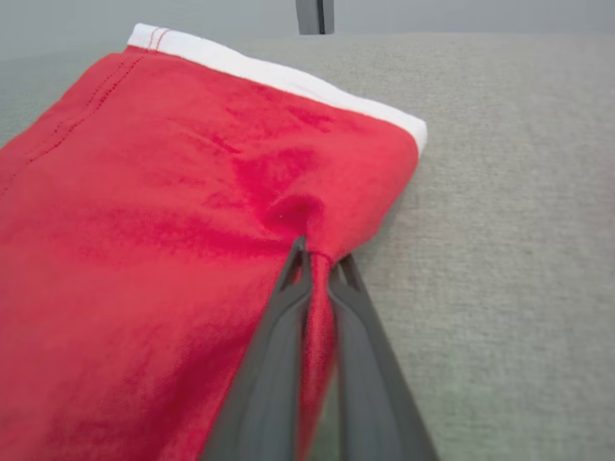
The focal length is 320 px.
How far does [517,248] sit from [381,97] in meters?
0.126

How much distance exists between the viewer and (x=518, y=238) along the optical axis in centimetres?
12.7

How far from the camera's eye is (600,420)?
8.9cm

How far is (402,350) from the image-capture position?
0.107 m

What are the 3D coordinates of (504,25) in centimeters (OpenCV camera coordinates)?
(31.7, -33.1, 47.8)

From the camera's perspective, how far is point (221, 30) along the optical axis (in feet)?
1.869

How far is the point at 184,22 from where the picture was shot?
0.573m

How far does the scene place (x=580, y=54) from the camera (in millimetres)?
219

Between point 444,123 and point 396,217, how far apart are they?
0.254ft

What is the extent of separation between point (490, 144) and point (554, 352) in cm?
10.8

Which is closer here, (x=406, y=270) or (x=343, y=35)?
(x=406, y=270)

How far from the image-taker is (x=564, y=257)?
4.72 inches

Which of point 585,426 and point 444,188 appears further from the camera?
point 444,188

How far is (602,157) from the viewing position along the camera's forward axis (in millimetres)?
150

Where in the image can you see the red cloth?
(139, 224)

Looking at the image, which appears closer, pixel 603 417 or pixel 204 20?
pixel 603 417

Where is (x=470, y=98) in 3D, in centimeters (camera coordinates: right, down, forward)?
(10.2, -8.3, 19.0)

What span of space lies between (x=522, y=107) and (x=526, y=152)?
0.045m
